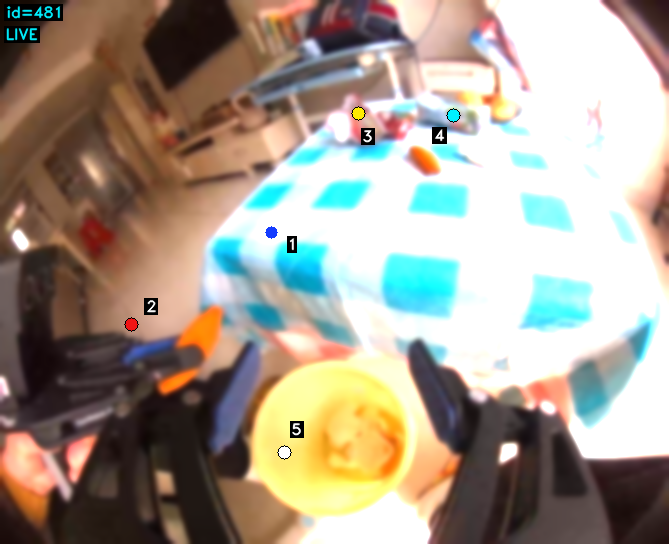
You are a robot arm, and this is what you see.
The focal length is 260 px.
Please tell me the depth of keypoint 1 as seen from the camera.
About 27.1 centimetres

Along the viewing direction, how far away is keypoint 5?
About 34.9 centimetres

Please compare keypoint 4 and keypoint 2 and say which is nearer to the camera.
Keypoint 4

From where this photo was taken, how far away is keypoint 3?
About 33.9 centimetres

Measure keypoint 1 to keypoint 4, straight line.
About 31.6 centimetres

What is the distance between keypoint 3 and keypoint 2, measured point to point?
About 141.9 centimetres

